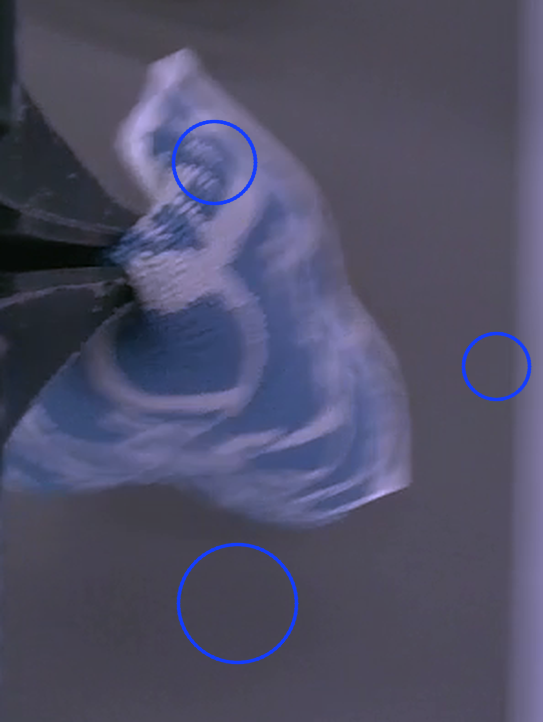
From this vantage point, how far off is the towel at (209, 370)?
Approx. 0.137 m.
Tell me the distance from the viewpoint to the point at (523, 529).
Approx. 0.568 m.
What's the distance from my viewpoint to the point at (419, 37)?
Approx. 0.584 m.
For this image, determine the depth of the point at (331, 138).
Approx. 0.545 m.
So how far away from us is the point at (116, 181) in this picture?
Approx. 0.485 m.
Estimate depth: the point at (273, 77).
Approx. 0.533 m.
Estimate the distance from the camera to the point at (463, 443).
Approx. 0.557 m.
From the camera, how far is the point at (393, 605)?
Approx. 0.525 m.
